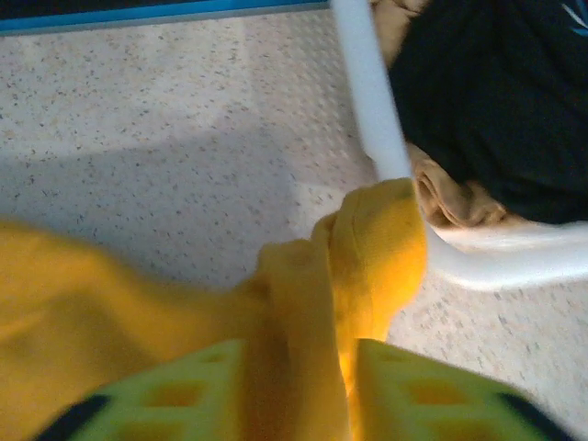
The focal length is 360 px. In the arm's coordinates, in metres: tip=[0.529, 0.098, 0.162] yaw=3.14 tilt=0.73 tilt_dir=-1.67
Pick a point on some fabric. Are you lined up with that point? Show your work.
Fabric: at (86, 322)
Spot straight below the gripper: (282, 336)
Gap right in the picture ≈ -0.113 m
Gap up in the picture ≈ 0.010 m
Picture right, in the arm's axes = (cos(yaw), sin(yaw)) = (cos(3.14), sin(3.14)) = (-1.000, 0.002)
Picture up, in the arm's axes = (-sin(yaw), cos(yaw)) = (-0.002, -1.000)
Move = gap right × picture right + gap up × picture up = -0.113 × (-1.000, 0.002) + 0.010 × (-0.002, -1.000) = (0.113, -0.010) m
New position = tip + move = (0.529, 0.098) + (0.113, -0.010) = (0.642, 0.088) m
Distance to move = √(0.113² + (-0.010)²) = 0.113 m
Lined up (within 0.02 m)? 0.113 ≥ 0.02, so no
